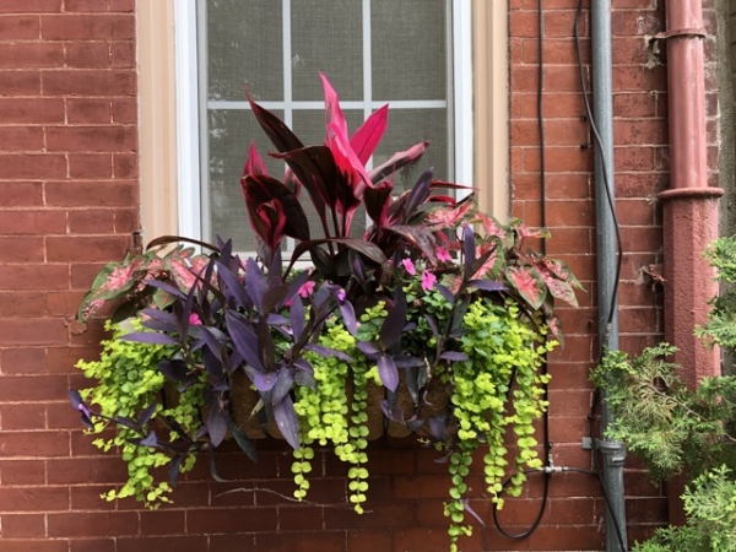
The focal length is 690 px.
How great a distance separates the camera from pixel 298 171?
1.99 meters

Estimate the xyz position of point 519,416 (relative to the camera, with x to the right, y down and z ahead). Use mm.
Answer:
(442, 410, 2025)

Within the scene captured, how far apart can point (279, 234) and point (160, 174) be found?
0.59 meters

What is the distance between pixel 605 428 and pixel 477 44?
4.50 feet

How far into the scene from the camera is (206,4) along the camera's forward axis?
2506 millimetres

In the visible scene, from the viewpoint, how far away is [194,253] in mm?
2242

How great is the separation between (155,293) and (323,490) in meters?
0.86

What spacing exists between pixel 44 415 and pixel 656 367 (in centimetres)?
198

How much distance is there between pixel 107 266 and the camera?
214cm

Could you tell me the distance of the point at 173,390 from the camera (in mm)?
2021

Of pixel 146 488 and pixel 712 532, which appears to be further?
pixel 146 488

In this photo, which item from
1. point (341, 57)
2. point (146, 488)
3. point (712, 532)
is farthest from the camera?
point (341, 57)

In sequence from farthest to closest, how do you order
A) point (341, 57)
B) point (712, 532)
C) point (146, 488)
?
1. point (341, 57)
2. point (146, 488)
3. point (712, 532)

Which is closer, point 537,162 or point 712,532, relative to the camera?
point 712,532

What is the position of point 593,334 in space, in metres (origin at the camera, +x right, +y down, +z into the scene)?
(0.76, 0.20, 2.34)

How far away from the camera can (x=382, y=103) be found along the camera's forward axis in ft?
8.33

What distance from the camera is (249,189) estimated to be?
199 cm

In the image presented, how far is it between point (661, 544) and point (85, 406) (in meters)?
1.81

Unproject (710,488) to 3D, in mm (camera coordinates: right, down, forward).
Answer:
(941, 584, 1906)

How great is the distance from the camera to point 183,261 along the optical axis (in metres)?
2.07

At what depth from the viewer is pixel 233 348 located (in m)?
1.85

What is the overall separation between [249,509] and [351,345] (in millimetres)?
810

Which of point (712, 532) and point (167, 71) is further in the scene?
point (167, 71)
